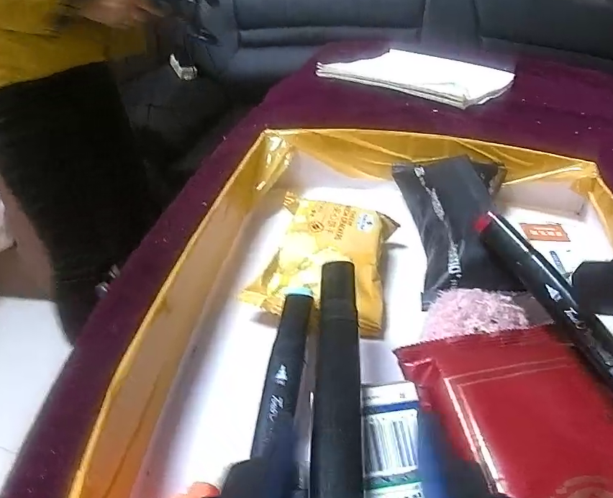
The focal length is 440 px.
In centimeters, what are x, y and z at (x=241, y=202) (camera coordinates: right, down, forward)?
(-3.7, -2.7, 24.9)

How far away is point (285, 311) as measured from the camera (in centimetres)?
18.3

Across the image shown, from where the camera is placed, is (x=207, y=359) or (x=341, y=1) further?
(x=341, y=1)

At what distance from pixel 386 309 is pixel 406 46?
0.557 m

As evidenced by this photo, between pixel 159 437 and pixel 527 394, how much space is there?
0.460ft

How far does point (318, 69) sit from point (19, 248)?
1.171 meters

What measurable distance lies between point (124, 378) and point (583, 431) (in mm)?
158

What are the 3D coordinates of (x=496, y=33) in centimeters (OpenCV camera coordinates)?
(59.6, -73.7, 124.3)

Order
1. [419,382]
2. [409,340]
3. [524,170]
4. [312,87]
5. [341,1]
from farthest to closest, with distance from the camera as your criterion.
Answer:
1. [341,1]
2. [312,87]
3. [524,170]
4. [409,340]
5. [419,382]

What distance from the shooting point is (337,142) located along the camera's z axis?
0.923ft

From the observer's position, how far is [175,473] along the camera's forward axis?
0.149 meters

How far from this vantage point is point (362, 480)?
0.358 feet

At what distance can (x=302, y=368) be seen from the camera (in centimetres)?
16.3

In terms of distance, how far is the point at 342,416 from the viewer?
12.2cm

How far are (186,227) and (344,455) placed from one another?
198 millimetres

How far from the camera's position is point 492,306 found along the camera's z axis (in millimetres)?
169

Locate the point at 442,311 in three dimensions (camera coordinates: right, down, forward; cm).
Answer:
(5.4, 2.4, 17.0)

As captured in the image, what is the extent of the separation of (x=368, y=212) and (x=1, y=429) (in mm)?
1229

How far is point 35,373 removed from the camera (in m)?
1.081

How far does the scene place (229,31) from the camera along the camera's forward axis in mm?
1400

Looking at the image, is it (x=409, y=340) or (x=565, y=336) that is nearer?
(x=565, y=336)

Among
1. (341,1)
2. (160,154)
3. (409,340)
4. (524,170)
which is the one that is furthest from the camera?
(341,1)

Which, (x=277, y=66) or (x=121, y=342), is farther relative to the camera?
(x=277, y=66)
